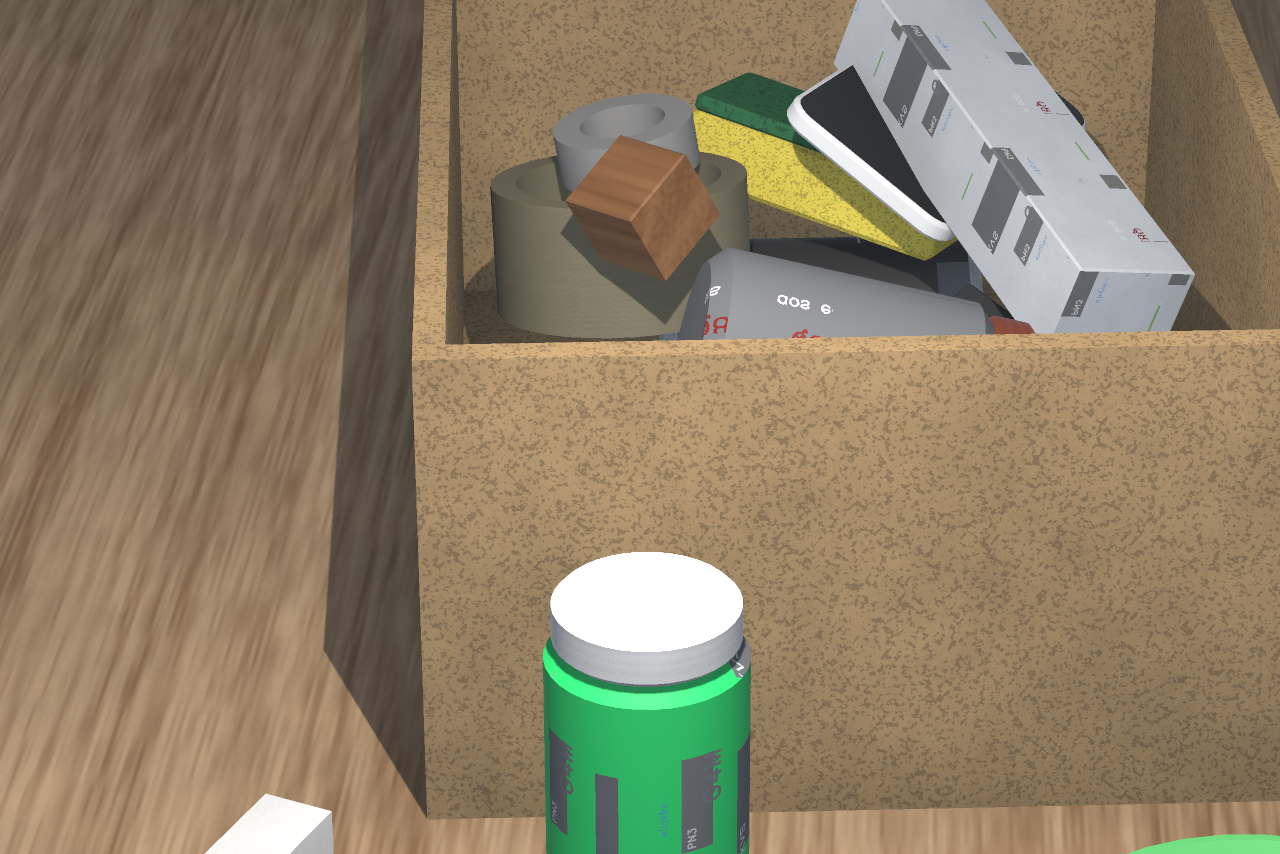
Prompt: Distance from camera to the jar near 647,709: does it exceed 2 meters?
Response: No

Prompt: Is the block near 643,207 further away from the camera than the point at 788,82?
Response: No

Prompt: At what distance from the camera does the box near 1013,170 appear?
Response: Roughly 1.47 meters

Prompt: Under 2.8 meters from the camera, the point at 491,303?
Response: Yes

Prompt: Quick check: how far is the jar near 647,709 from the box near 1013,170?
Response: Roughly 0.34 meters

